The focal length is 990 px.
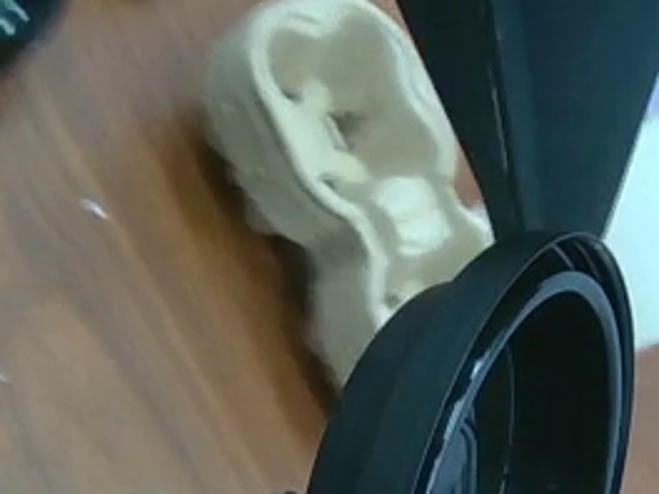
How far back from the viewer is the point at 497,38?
159 millimetres

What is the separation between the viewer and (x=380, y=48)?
484mm

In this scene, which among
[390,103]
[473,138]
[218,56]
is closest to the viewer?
[473,138]

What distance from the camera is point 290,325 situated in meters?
0.482

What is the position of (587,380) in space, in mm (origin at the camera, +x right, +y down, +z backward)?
(47, 24, -174)

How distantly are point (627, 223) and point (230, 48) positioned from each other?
229 mm

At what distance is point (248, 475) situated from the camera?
0.437 m

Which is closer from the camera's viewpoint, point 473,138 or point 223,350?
point 473,138

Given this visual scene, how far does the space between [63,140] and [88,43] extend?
0.053m

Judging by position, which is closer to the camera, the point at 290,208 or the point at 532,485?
the point at 532,485

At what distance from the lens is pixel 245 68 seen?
42.4 centimetres

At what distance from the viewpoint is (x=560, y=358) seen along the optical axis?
172mm

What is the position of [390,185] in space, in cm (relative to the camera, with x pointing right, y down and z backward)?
(2.8, -2.7, -45.4)

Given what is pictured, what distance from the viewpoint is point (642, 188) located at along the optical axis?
1.676ft

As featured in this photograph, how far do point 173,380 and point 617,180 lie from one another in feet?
0.924

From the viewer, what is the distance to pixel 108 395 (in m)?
0.410

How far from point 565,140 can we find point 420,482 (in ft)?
0.264

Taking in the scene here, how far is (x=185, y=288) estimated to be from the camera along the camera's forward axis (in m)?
0.452

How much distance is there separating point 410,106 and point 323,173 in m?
0.054

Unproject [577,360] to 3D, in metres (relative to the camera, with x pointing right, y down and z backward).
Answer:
(0.044, 0.020, -0.172)

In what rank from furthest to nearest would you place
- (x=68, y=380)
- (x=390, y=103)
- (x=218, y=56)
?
(x=390, y=103) > (x=218, y=56) > (x=68, y=380)

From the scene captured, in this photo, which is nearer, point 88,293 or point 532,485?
point 532,485
